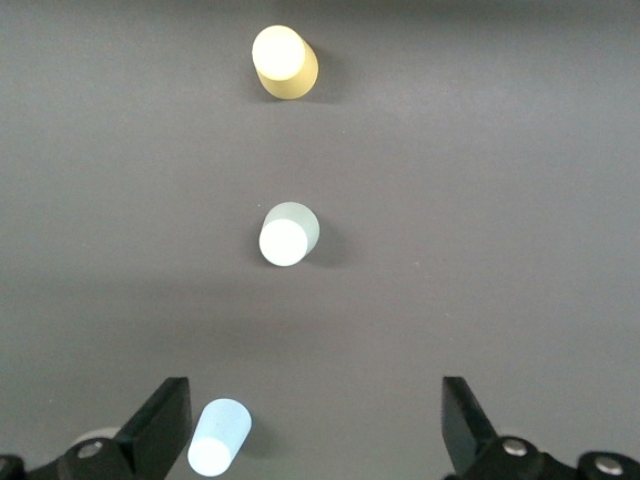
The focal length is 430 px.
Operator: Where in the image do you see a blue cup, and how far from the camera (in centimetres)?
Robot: column 220, row 437, 56 centimeters
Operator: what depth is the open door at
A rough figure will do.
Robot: I can't spot any open door.
